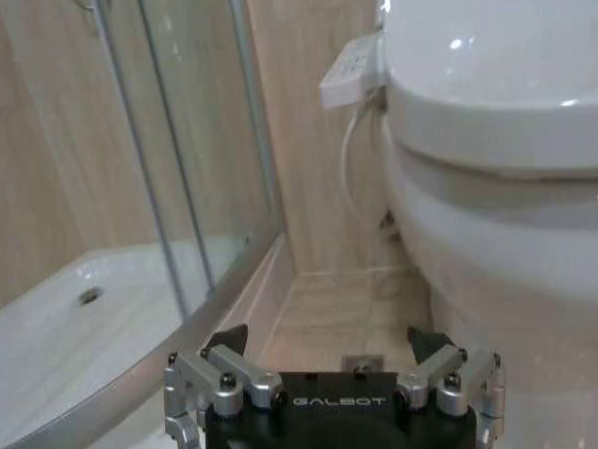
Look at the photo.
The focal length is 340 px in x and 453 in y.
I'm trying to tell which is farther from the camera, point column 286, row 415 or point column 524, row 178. Point column 524, row 178.
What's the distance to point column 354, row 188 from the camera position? 92.0 cm.
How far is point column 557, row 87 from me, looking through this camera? 21.0 cm.
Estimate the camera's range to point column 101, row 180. 117.2 cm.
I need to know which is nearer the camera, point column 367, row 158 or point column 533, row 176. Point column 533, row 176.
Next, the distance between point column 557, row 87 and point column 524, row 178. 4.8 cm.
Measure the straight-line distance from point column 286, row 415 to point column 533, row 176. 19.8 cm.
